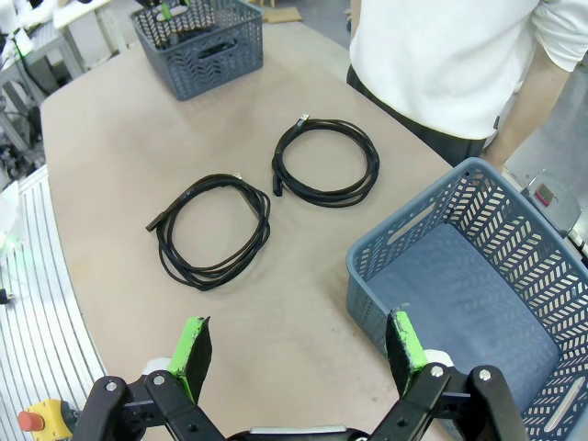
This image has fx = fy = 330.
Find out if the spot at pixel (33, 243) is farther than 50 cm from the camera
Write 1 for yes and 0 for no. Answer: 1
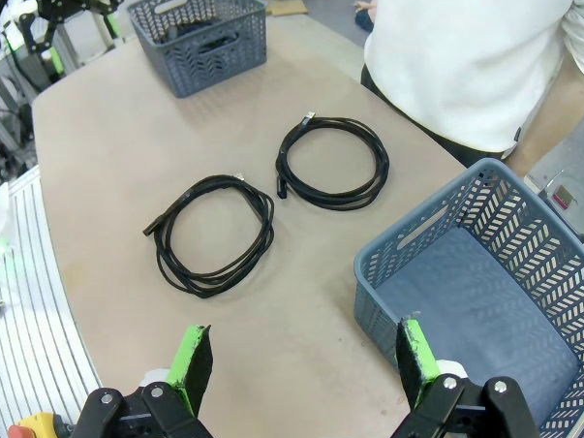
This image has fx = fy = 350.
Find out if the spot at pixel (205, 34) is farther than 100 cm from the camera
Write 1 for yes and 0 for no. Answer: 0
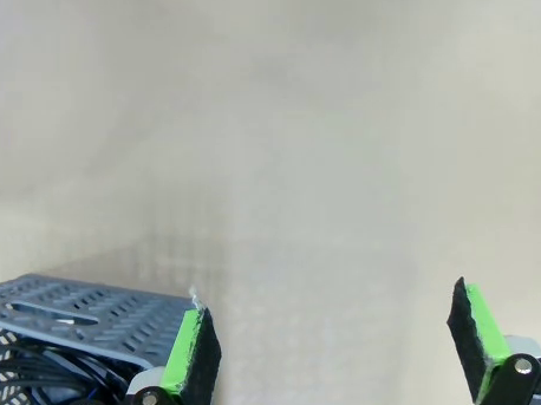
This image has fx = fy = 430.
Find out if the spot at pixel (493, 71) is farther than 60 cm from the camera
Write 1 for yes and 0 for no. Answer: 0
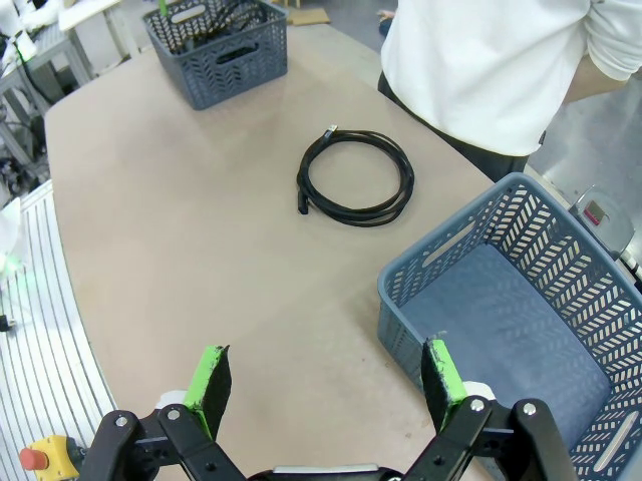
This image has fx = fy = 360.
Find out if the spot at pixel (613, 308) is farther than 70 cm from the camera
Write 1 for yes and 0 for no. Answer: 0
